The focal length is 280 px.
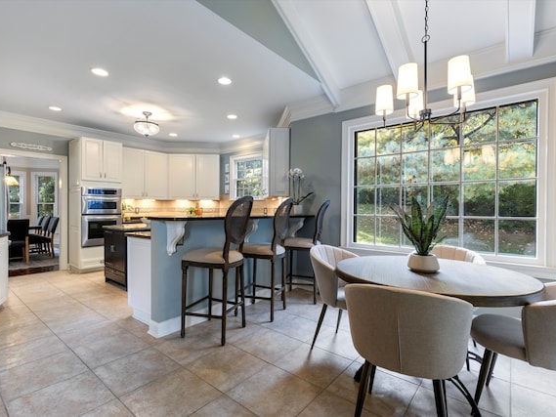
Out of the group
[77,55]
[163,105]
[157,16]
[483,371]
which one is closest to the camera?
[483,371]

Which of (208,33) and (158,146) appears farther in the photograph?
(158,146)

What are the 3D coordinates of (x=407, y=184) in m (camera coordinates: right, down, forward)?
(1.60, -0.30, 3.49)

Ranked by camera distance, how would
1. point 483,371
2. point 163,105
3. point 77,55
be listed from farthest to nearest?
point 163,105 > point 77,55 > point 483,371

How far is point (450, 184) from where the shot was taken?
320cm

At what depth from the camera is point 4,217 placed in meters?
3.33

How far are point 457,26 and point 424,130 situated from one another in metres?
1.03

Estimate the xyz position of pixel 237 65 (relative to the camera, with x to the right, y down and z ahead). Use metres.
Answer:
(-0.44, -1.55, 3.01)

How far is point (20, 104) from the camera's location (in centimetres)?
389

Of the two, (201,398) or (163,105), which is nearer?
(201,398)

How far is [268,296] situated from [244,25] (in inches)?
120

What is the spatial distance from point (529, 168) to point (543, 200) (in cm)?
34

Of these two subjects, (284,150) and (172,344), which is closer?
(172,344)

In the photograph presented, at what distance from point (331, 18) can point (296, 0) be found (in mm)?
403

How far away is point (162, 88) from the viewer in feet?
11.4

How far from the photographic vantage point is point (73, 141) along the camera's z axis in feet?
15.8

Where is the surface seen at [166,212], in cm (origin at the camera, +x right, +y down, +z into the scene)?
(-265, 9, 647)

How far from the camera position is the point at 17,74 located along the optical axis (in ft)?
10.0

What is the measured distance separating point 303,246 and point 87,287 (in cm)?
319

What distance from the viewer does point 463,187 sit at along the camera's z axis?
3.12 metres

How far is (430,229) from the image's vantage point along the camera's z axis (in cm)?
185

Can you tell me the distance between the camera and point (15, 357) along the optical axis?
206 centimetres

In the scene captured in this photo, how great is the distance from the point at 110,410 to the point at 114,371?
0.43 meters
